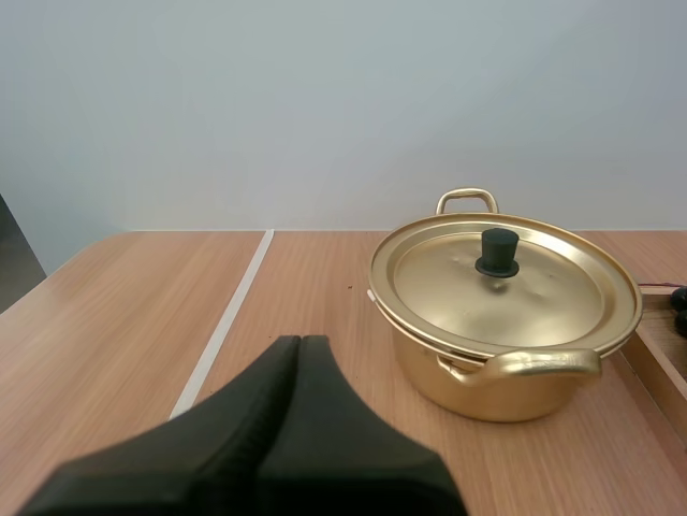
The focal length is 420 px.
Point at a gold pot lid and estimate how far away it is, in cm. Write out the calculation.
Location: (440, 280)
Edge pixels: (389, 235), (616, 345)
Apparent size = √((616 - 389)² + (345 - 235)²) = 252 px
Physical size ≈ 16.9 cm
Distance = focal length × physical size / apparent size = 420 × 16.9 / 252 = 28.2 cm
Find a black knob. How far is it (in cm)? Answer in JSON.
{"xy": [499, 242], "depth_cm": 26.2}
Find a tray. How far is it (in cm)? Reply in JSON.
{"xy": [655, 354], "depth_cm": 27.5}
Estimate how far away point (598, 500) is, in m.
0.219
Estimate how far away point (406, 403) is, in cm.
27.9
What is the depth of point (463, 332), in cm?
23.6
